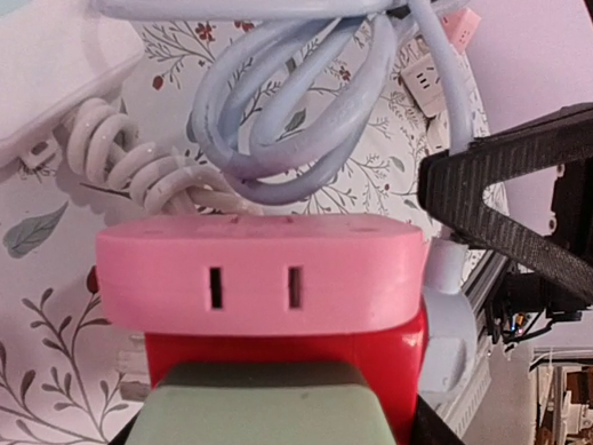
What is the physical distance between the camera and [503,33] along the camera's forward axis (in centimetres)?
60.2

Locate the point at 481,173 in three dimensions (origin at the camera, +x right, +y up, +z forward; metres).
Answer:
(0.050, 0.013, 0.096)

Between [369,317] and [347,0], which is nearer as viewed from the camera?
[369,317]

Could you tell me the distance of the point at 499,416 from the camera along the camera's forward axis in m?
0.510

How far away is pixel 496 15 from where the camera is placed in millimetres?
598

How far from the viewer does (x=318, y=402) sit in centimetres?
6.1

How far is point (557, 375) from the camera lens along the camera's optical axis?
3.269 ft

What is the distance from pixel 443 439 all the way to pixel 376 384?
2.0cm

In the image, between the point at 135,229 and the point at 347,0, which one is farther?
the point at 347,0

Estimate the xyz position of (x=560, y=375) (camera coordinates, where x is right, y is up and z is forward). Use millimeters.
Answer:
(855, -495, 998)

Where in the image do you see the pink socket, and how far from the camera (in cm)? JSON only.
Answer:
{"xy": [266, 279], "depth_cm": 6.1}

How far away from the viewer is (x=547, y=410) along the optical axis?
1045 mm

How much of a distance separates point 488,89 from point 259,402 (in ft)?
2.479

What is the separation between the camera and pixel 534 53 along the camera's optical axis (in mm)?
578

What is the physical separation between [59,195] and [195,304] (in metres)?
0.115

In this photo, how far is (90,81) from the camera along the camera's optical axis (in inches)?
4.84

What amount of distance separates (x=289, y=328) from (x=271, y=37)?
89 millimetres

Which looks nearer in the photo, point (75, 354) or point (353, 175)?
point (75, 354)
